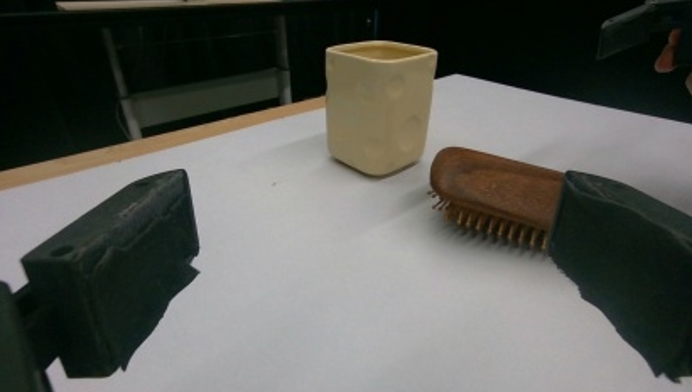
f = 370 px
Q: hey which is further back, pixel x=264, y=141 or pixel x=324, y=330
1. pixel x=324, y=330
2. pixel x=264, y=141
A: 2
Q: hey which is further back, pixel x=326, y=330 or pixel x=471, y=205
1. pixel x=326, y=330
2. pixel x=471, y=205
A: 2
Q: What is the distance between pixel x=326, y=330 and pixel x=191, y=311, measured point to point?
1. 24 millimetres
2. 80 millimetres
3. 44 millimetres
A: 2
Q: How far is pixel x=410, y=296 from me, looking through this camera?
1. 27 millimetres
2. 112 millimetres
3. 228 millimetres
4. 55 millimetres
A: 3
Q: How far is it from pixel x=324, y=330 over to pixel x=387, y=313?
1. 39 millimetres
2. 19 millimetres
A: 1
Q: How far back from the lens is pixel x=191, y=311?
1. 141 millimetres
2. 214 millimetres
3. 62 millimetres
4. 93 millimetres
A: 2
